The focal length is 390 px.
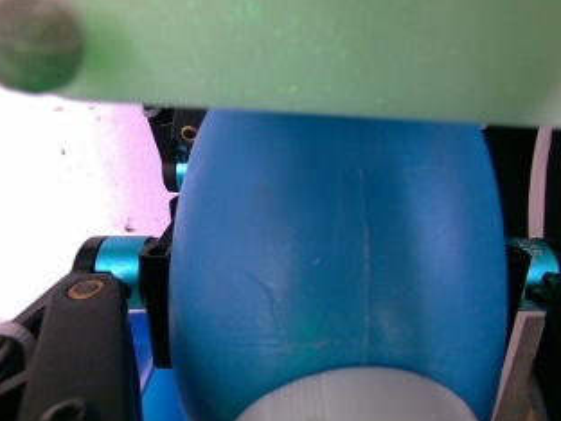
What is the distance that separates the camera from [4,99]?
0.28 m

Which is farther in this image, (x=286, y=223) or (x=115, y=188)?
(x=115, y=188)

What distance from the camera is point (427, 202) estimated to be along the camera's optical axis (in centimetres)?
6.6

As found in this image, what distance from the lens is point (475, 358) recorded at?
0.07 meters

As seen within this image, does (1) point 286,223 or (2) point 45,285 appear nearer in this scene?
(1) point 286,223

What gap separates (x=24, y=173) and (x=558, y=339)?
33.7 cm

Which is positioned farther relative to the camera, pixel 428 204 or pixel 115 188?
pixel 115 188

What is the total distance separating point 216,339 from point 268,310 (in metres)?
0.01

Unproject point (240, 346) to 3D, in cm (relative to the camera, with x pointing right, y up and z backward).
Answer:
(-0.6, -2.2, -6.2)

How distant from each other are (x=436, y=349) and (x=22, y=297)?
373 millimetres

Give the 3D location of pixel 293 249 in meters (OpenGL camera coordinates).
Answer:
(0.002, -0.006, -0.064)

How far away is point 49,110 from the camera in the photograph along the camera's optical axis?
0.915 ft

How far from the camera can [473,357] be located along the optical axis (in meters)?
0.07

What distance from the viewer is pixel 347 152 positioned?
6.7 cm

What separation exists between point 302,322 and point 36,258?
33.3 centimetres

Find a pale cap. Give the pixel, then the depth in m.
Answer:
(355, 405), 0.054 m

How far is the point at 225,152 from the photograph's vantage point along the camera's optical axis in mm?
70

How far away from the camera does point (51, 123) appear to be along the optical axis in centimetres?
28.3

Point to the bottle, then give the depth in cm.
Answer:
(331, 294), 6.2 cm
